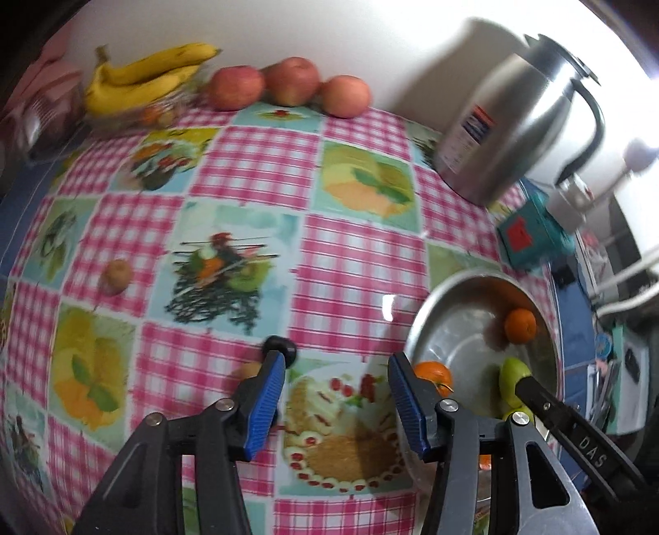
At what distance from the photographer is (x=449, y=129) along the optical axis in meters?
0.262

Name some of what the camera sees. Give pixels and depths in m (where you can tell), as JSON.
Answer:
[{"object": "small dark fruit", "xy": [284, 348]}, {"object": "apples", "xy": [290, 80], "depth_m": 0.247}, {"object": "checked tabletop", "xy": [255, 165], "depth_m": 0.234}]

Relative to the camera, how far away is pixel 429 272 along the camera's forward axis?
237mm

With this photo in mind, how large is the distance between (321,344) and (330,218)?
0.116 metres

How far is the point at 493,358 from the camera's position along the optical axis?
22.4cm

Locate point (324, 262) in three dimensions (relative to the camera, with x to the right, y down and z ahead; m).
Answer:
(-0.008, -0.024, 0.216)

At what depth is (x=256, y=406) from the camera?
78 mm

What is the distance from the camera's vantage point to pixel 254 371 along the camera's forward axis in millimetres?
155

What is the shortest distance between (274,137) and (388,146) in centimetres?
15.0

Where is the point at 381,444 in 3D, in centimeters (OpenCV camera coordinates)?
(3.8, 12.4, 17.4)

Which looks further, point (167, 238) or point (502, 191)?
point (502, 191)

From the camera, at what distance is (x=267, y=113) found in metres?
0.276

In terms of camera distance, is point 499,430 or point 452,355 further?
point 452,355

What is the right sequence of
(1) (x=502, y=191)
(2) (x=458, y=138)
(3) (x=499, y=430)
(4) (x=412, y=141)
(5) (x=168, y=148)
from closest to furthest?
(3) (x=499, y=430) → (5) (x=168, y=148) → (2) (x=458, y=138) → (1) (x=502, y=191) → (4) (x=412, y=141)

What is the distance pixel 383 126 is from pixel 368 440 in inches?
15.49

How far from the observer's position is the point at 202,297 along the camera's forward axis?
7.20 inches

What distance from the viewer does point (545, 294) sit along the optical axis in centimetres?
28.3

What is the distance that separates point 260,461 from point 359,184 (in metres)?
0.273
